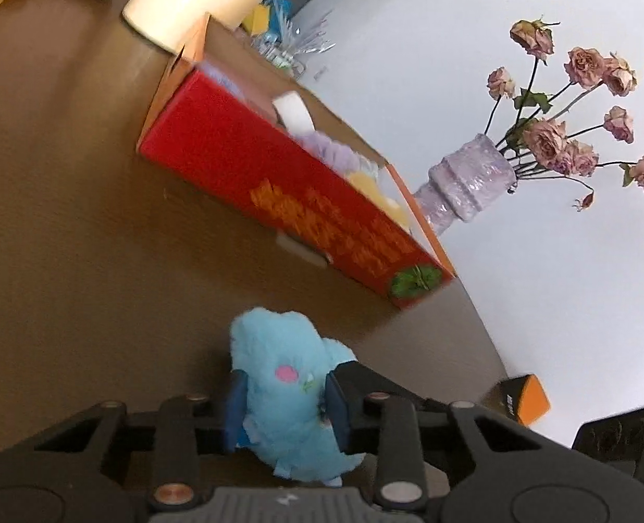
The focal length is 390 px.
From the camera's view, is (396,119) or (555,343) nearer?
(555,343)

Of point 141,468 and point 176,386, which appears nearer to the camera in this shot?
point 141,468

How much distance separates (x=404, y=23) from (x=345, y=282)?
170.7 centimetres

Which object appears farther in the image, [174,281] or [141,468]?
[174,281]

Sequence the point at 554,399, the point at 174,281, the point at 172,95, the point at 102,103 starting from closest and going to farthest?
the point at 174,281, the point at 172,95, the point at 102,103, the point at 554,399

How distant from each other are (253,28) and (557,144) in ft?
7.487

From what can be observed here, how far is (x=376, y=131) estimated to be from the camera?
1402 mm

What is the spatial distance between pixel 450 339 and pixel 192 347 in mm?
425

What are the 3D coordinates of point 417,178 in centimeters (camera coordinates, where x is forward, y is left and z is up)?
(118.5, -30.1, 26.2)

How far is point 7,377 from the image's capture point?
0.096 m

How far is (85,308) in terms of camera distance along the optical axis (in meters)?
0.139

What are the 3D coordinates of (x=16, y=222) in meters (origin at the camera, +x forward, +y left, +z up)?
(0.131, 0.132, 0.020)

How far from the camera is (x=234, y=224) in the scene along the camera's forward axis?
0.882ft

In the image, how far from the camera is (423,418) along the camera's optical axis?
3.63 inches

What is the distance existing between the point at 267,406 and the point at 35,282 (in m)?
0.105

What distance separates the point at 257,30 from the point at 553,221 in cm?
217.8

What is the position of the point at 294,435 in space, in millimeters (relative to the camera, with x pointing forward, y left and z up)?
(128, 9, -62)

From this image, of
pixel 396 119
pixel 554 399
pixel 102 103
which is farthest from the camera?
pixel 396 119

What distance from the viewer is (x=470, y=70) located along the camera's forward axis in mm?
1186

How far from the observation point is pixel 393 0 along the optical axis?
5.661 ft

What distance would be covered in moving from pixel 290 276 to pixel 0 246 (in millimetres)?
198

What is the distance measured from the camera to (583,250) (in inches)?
28.28

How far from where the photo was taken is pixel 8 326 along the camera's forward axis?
4.18 inches
